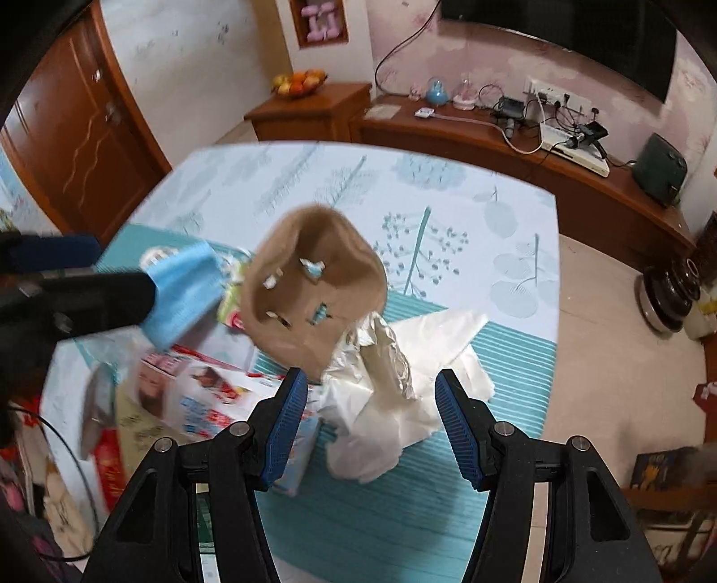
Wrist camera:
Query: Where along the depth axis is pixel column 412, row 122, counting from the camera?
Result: 98.2 cm.
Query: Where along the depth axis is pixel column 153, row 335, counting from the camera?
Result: 17.6 cm.
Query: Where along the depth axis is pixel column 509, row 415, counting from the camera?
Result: 15.9 cm.
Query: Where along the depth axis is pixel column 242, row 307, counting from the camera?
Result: 14.3 cm.
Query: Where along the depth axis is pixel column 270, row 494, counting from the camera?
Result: 14.7 cm.
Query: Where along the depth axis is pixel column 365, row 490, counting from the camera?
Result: 14.6 cm.
